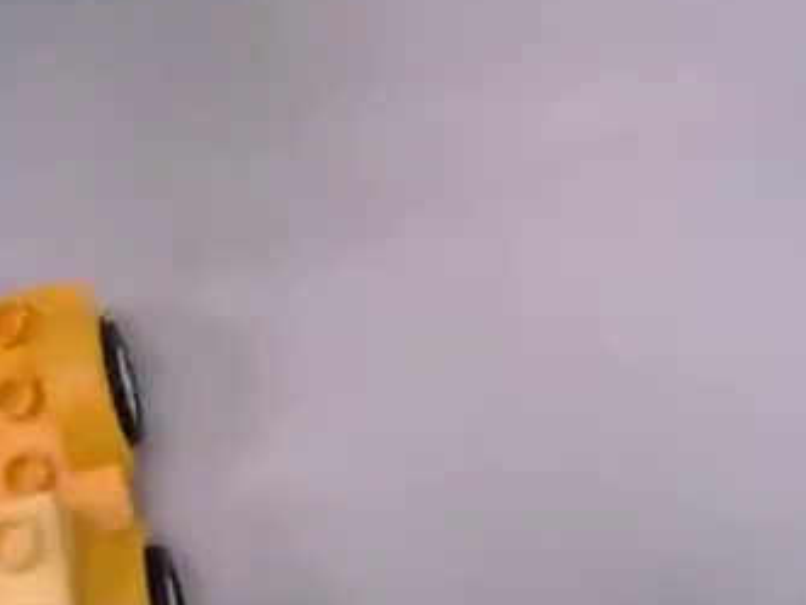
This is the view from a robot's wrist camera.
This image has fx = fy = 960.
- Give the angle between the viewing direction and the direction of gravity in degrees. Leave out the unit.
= 21
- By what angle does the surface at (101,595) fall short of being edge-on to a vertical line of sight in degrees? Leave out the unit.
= 67
